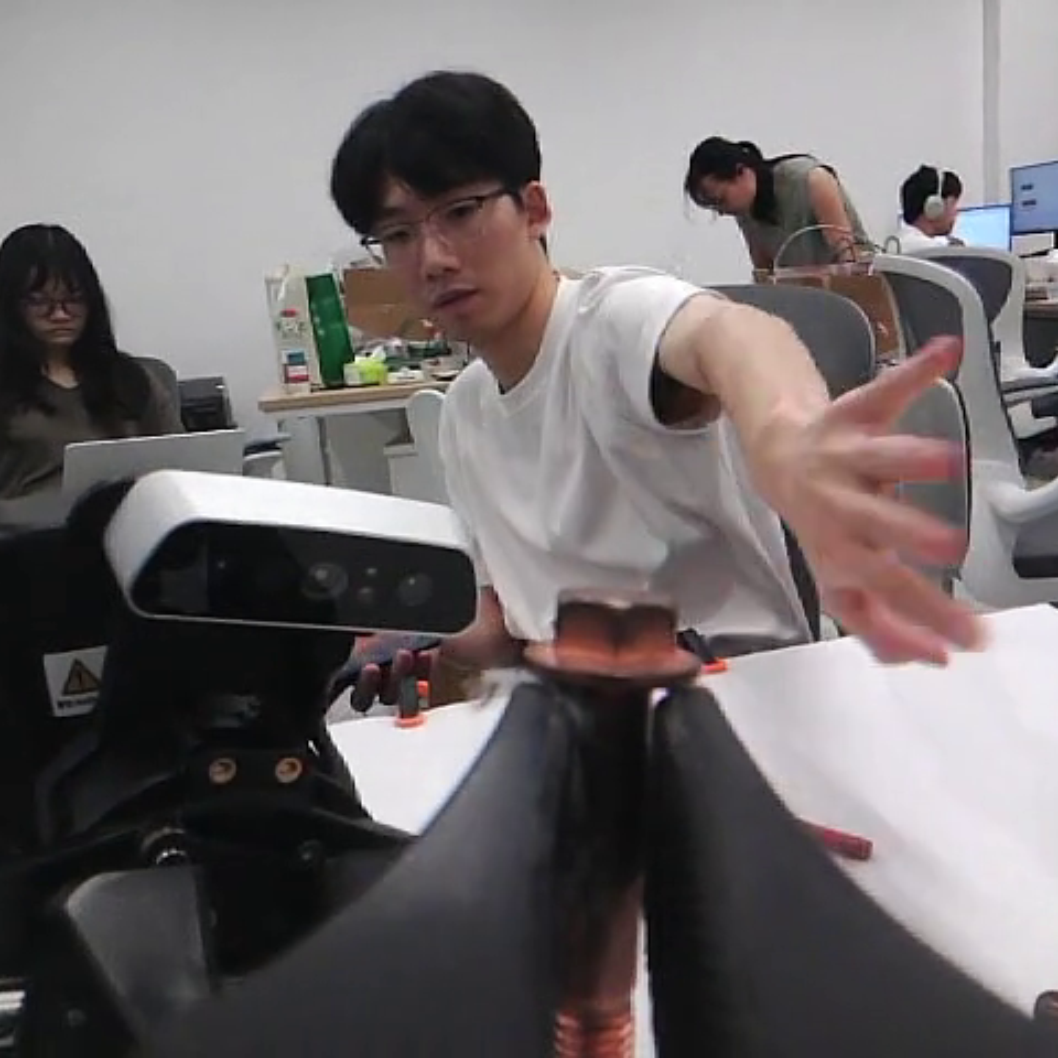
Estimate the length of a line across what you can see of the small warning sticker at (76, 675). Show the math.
Physical size ~ 1.4 cm
Edges: (73, 652), (82, 713)
Size in the image = sqrt((82 - 73)**2 + (713 - 652)**2) = 62 px
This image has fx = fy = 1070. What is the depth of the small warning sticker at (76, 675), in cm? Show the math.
Distance from the camera = focal length * physical size / size in the image = 1070 * 1.4 / 62 = 24.2 cm
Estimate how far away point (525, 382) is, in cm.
89.8
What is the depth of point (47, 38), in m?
3.30
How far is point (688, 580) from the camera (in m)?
0.90
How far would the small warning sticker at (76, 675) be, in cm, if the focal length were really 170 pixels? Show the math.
Distance from the camera = focal length * physical size / size in the image = 170 * 1.4 / 62 = 3.8 cm
